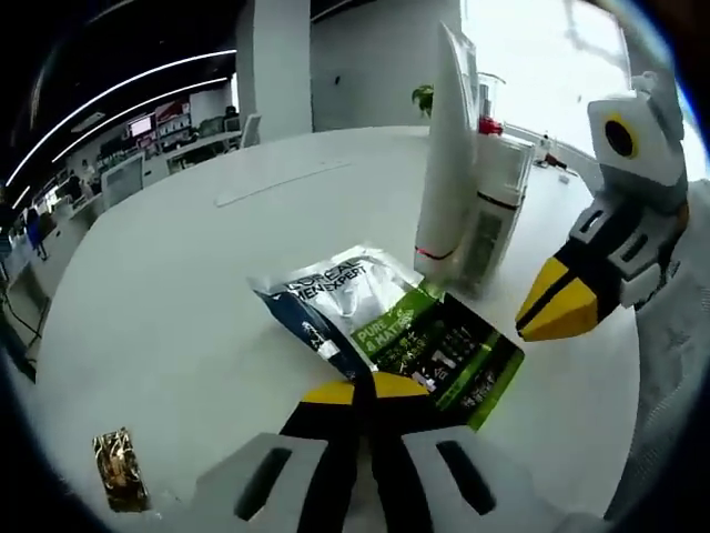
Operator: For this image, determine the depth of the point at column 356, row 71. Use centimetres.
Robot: 223.7 centimetres
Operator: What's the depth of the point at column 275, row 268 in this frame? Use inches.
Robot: 8.0 inches
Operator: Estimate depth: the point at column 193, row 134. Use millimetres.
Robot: 2006 millimetres
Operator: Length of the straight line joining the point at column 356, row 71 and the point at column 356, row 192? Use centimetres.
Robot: 304.7 centimetres
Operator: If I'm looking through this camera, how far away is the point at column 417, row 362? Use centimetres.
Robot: 12.4 centimetres
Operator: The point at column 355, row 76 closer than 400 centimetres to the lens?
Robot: yes
